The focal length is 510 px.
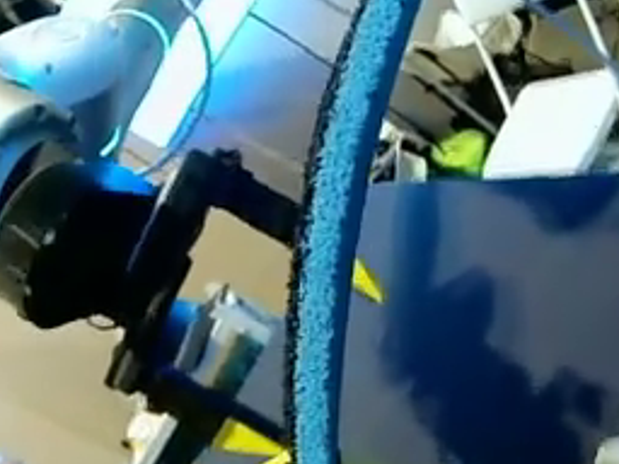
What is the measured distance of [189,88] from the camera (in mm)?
1860

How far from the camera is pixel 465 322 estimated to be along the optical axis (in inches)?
21.12

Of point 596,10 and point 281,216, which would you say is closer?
point 281,216

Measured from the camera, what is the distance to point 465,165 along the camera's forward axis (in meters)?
1.916

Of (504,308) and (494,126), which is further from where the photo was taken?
(494,126)

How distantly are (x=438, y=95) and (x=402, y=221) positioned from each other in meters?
1.586

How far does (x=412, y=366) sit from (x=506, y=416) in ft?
0.585

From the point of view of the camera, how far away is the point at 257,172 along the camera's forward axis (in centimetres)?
223.6

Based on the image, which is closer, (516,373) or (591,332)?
(591,332)

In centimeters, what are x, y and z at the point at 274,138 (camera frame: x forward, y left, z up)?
(221.4, 15.4, 40.8)

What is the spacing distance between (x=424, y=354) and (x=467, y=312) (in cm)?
7.3

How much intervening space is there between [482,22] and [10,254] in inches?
53.81

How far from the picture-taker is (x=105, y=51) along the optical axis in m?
0.331

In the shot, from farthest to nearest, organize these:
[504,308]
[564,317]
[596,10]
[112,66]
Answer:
[596,10], [504,308], [564,317], [112,66]

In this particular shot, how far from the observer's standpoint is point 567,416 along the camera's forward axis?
35.3 centimetres

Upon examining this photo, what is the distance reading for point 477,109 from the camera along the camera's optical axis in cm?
200.6

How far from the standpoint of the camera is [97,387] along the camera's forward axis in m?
2.332

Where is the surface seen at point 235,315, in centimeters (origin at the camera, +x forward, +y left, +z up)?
(180.0, 26.5, -29.7)

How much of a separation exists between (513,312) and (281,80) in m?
1.865

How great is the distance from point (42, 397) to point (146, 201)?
256.7 centimetres

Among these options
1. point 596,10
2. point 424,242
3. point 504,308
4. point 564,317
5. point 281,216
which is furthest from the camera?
point 596,10

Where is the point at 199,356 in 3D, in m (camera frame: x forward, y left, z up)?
(1.735, 0.389, -0.436)

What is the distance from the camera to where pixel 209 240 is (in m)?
2.321
